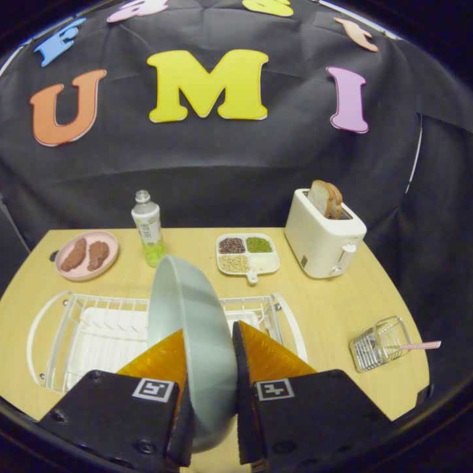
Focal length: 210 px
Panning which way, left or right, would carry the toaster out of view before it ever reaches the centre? Left.
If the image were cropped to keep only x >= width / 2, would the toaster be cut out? No.
